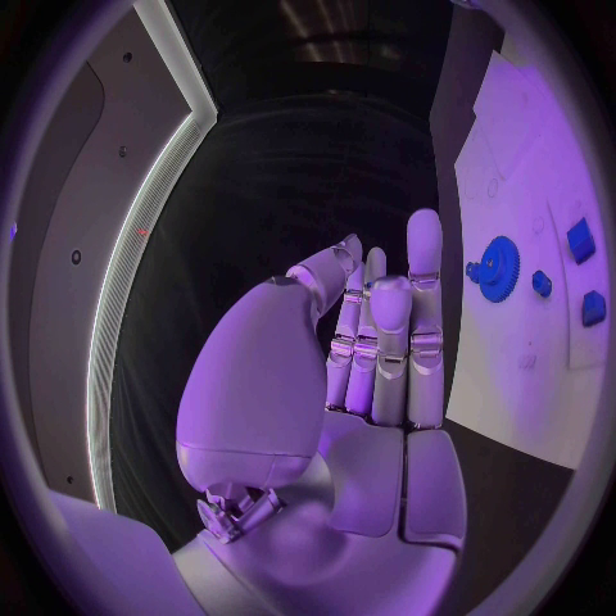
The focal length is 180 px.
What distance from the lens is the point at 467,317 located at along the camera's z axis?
0.636ft

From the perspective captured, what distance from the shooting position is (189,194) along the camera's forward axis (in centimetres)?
89.6

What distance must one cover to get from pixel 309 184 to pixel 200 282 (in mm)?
623

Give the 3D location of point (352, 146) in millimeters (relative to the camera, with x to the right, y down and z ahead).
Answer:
(204, -646, 714)

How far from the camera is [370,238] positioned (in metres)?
0.617

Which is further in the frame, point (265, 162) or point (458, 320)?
point (265, 162)

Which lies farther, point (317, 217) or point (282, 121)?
point (282, 121)

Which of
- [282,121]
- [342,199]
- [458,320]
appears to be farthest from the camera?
[282,121]

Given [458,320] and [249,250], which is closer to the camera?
[458,320]

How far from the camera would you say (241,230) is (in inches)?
28.94

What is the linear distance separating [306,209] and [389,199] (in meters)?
0.351

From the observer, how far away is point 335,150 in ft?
2.383

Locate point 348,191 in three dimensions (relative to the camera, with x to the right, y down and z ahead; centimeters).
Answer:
(15.7, -40.0, 67.0)

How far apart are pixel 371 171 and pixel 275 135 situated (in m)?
0.608

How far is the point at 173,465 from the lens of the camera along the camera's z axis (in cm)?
60.1

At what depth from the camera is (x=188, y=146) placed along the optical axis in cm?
96.5

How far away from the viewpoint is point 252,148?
0.850m

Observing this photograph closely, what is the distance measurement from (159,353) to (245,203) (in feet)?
2.572

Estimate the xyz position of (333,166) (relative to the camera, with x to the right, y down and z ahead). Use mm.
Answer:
(102, -535, 710)

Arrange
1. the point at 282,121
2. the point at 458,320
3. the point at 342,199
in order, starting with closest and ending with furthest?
the point at 458,320
the point at 342,199
the point at 282,121

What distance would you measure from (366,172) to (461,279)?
2.085 feet

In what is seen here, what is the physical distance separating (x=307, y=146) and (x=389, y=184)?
0.448 m

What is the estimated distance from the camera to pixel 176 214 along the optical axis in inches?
34.90
